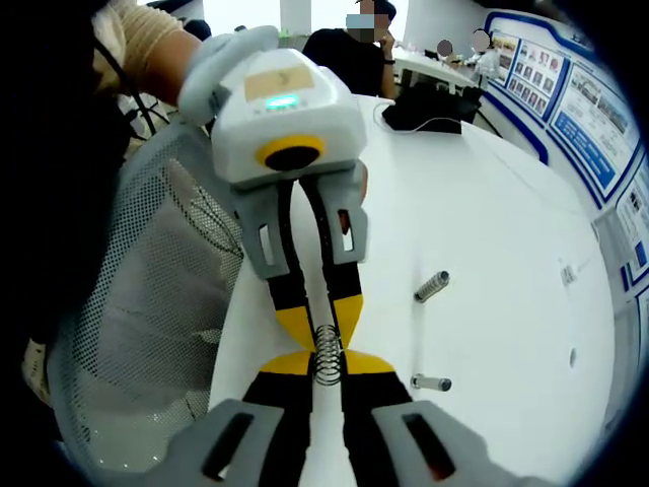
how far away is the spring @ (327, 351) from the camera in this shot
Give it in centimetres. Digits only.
12
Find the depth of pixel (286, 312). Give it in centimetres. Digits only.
14
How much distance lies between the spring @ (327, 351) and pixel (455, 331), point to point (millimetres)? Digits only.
169
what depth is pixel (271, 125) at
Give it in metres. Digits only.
0.06
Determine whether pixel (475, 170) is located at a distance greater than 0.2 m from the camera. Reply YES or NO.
YES.
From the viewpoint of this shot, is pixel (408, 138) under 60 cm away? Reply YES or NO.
YES.
